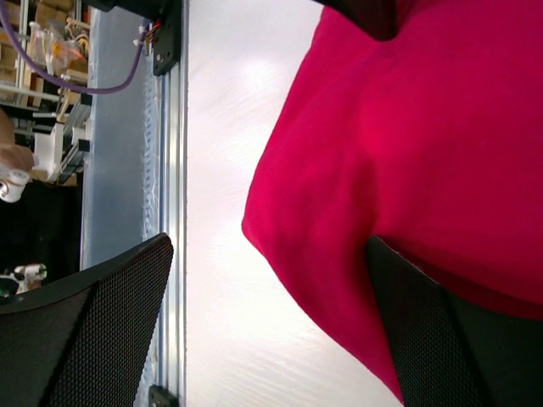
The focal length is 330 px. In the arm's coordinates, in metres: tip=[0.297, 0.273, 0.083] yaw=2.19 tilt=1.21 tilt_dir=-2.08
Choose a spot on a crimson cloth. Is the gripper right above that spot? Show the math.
Crimson cloth: at (405, 140)
Where the gripper would land: (308, 244)
Error right in the image ≈ 0.051 m
Error up in the image ≈ 0.044 m
Image right, in the arm's axes = (cos(yaw), sin(yaw)) = (cos(2.19), sin(2.19)) = (-0.580, 0.814)
Image up, in the arm's axes = (-sin(yaw), cos(yaw)) = (-0.814, -0.580)
Move = error right * image right + error up * image up = 0.051 * (-0.580, 0.814) + 0.044 * (-0.814, -0.580) = (-0.065, 0.016) m
Goal = tip + move = (0.297, 0.273) + (-0.065, 0.016) = (0.232, 0.289) m
Distance to move = sqrt((-0.065)^2 + 0.016^2) = 0.067 m
Lined up (within 0.02 m)? 0.067 >= 0.02, so no
